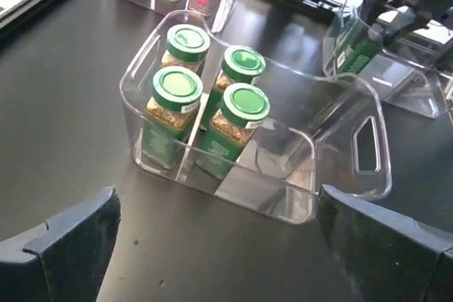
What left-right shift would put the TCP in line with the green-lidded jar @ (172, 106) (centimetres)? Tell me briefly.
Should be 2.8 centimetres to the left.

How far does the hand have to reach forward to get level with the green-lidded jar @ (172, 106) (centimetres)? Tell me briefly.
The green-lidded jar @ (172, 106) is 13.6 centimetres ahead.

In this wrist-cam shot, should you move up or down to point straight at the green-lidded jar @ (172, 106)? Tell me briefly.
Direction: up.

